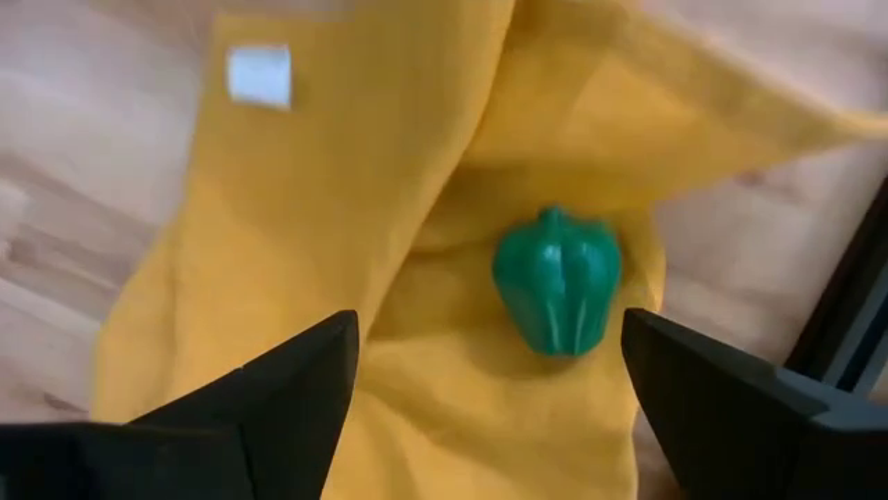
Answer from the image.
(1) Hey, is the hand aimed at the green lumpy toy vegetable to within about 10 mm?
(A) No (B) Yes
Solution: (A) No
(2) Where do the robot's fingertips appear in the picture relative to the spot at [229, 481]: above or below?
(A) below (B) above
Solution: (B) above
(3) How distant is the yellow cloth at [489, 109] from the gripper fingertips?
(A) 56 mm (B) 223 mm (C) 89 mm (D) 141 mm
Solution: (C) 89 mm
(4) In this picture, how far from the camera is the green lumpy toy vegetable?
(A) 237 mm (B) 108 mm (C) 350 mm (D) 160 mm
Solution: (D) 160 mm
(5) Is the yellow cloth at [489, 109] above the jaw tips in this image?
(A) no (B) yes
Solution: (B) yes
